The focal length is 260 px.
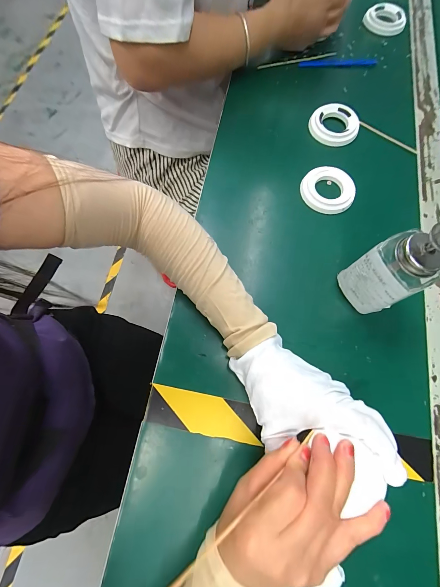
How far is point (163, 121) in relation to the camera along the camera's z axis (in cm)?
49.2

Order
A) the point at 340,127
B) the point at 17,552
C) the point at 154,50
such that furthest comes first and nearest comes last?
the point at 17,552
the point at 340,127
the point at 154,50

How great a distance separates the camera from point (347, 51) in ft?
1.505

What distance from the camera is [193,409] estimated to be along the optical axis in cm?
27.6

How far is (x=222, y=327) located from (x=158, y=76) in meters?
0.355

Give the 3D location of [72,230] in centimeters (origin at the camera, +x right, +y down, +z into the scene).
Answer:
(-12.1, -5.2, 21.2)

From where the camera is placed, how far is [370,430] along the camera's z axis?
19.9cm

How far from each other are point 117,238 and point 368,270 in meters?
0.250

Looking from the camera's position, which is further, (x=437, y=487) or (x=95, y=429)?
(x=95, y=429)

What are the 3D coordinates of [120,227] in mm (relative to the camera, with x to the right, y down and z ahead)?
(-94, -62, 244)

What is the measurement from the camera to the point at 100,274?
3.839ft

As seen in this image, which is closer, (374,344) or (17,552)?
(374,344)

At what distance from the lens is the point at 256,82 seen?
0.448 m

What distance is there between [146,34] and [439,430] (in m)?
0.559

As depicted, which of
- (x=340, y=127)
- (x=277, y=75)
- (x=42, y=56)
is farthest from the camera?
(x=42, y=56)

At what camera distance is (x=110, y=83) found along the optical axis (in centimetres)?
44.2

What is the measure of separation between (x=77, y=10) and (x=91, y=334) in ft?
1.624

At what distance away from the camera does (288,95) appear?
464mm

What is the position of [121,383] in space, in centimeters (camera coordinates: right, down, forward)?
(-18.2, 16.5, 47.8)

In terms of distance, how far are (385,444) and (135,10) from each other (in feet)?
1.643

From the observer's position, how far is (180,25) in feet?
1.019

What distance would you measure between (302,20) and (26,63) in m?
2.062
